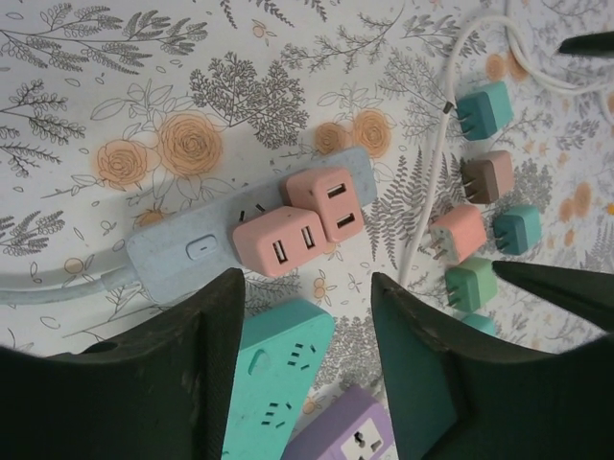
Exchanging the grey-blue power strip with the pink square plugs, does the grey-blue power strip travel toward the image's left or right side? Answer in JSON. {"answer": "right"}
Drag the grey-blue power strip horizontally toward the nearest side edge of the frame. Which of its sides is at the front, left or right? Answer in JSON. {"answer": "left"}
